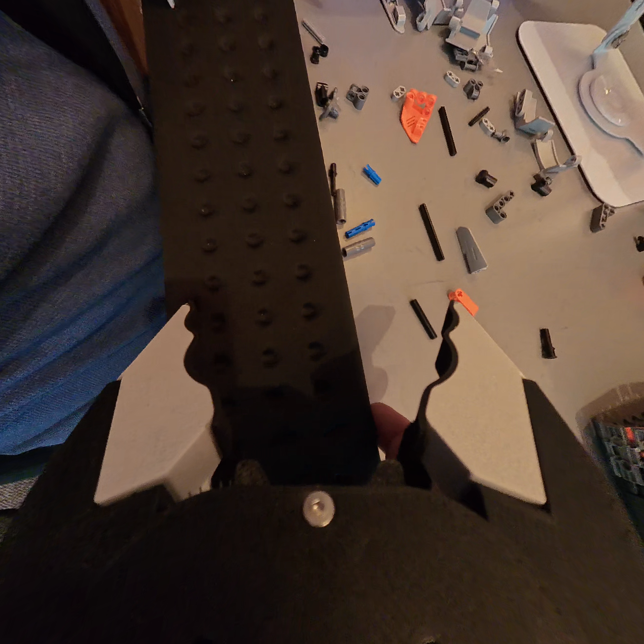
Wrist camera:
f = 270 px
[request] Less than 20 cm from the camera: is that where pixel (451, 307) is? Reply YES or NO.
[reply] YES
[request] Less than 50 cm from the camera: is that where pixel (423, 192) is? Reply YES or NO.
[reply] YES
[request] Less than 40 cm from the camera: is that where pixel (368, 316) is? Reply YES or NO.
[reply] YES
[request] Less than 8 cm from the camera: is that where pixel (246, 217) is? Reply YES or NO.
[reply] NO
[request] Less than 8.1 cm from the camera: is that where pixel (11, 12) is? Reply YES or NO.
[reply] NO
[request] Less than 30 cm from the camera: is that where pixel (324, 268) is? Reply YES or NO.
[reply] YES
